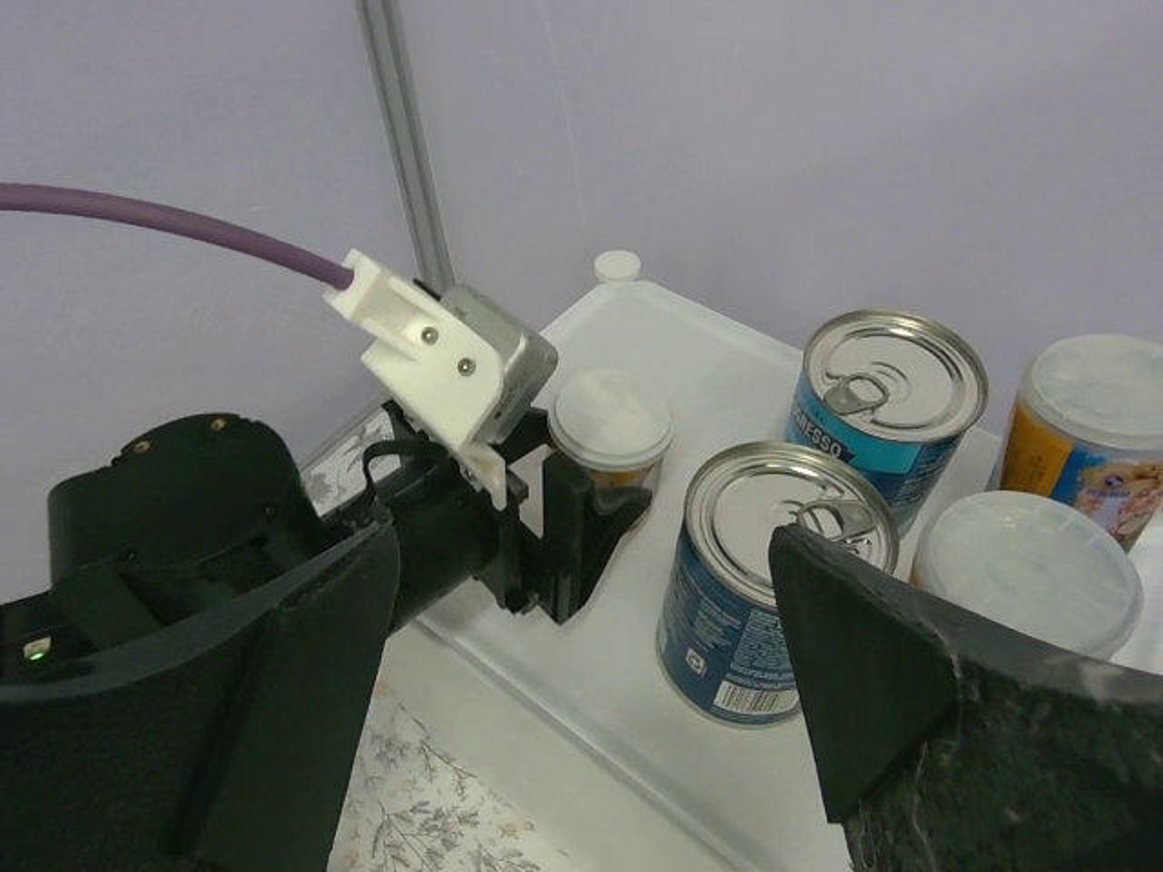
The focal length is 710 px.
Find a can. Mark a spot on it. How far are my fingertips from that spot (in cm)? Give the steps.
Where the fingertips would meet: at (584, 533), depth ~ 14.9 cm
Can: at (724, 658), depth ~ 29.7 cm
Ahead = object depth - fingertip depth = 29.7 - 14.9 = 14.8 cm
Right of the fingertips ~ 5.8 cm
Down from the fingertips ~ 7.1 cm
Distance = sqrt(ahead**2 + right**2 + down**2) = sqrt(14.8**2 + 5.8**2 + 7.1**2) = 17.4 cm
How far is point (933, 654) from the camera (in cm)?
7.9
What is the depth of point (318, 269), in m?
0.216
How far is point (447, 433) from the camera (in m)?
0.240
